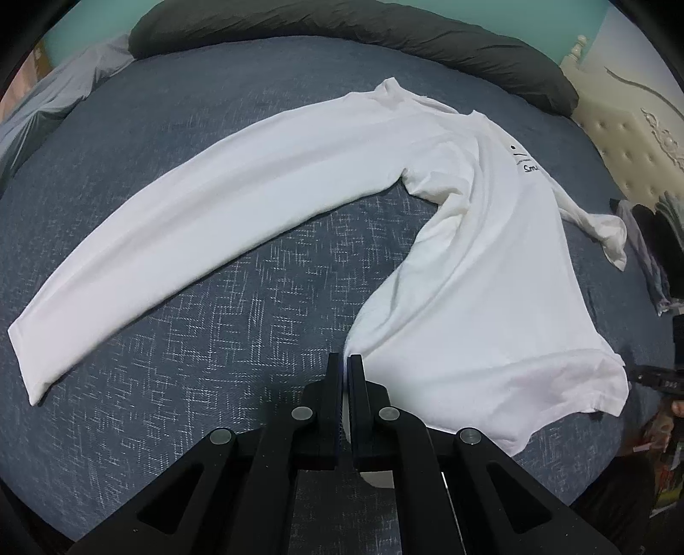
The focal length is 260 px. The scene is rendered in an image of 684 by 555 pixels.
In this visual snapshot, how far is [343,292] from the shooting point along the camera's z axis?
19.6 centimetres

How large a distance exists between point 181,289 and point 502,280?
28.6cm

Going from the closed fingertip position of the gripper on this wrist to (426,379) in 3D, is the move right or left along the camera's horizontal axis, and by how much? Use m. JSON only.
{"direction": "right", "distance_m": 0.057}

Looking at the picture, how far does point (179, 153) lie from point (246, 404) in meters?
0.276

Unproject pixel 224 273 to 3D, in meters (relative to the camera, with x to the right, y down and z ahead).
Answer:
(-0.091, -0.012, 0.183)

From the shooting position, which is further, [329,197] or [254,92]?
[254,92]

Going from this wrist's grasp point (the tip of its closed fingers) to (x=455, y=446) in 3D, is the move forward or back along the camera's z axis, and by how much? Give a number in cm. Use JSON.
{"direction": "back", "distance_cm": 6.4}

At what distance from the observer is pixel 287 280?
0.191m

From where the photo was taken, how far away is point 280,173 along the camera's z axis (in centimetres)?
22.5

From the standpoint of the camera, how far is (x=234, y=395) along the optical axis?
0.148m

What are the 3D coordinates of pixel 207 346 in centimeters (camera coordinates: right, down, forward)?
(-9.4, 3.9, 15.8)

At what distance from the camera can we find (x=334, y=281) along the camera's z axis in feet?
0.649

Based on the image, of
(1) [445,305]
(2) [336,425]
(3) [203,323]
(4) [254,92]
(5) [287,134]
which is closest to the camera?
(2) [336,425]

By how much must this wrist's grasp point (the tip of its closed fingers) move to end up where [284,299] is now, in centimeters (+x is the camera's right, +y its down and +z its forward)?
(-4.4, -2.8, 5.3)

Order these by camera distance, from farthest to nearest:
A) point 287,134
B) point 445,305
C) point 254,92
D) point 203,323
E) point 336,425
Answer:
point 254,92, point 287,134, point 445,305, point 203,323, point 336,425

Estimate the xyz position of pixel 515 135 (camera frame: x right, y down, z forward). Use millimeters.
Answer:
(390, -355, 433)

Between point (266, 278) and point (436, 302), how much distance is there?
132mm

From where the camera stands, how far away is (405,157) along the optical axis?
27.0cm

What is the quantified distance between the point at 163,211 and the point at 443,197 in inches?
10.82

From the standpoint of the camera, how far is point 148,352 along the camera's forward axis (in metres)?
0.144

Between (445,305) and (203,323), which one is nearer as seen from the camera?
(203,323)

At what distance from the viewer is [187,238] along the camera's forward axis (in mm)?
180

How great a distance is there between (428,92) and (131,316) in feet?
2.047

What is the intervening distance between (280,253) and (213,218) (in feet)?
0.218

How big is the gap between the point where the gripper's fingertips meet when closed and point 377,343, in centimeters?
5.0

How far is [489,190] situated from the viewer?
284 millimetres
